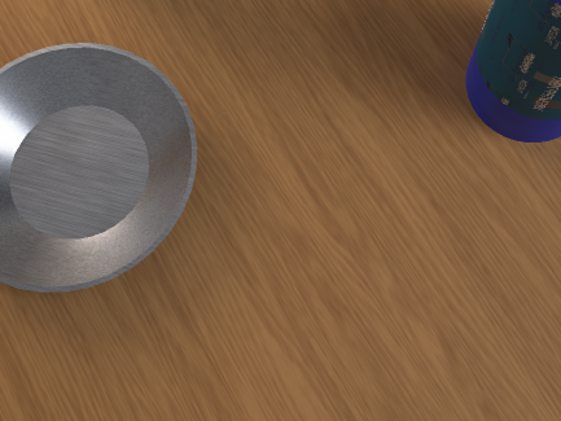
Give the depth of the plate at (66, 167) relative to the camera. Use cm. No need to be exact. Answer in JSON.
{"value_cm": 44}
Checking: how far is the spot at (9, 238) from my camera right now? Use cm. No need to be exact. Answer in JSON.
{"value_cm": 43}
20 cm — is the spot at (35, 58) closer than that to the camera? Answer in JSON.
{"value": false}
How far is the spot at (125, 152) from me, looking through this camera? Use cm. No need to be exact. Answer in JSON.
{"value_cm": 44}
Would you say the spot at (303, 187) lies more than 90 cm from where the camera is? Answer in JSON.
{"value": false}
